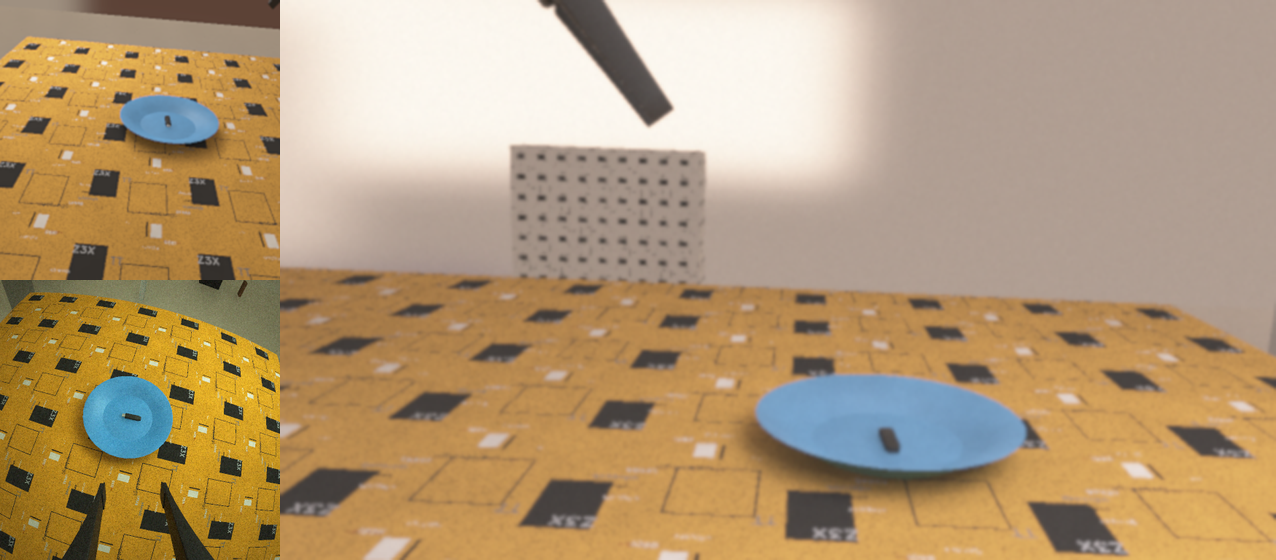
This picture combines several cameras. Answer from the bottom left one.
> What's the spatial distance between the plate at 126,430 and the spot at 4,320? No need to be exact.
625 mm
> Looking at this photo, would you say the plate at 126,430 is nearer to the camera than the spot at 67,322? (yes/no)
yes
> Judging from the image, how far is the plug at 131,416 from the spot at 224,491? No need to be exact.
275 mm
> Find the real distance, not the image one, between the spot at 67,322 and the spot at 143,345. No need to be exact.
264 mm
